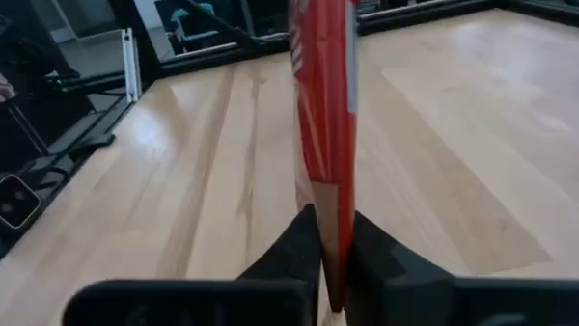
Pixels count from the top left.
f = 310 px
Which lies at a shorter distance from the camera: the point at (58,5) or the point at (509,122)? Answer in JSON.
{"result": "point at (509,122)"}
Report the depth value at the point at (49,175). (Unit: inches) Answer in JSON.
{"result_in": 14.2}
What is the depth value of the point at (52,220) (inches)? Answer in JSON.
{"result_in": 12.2}
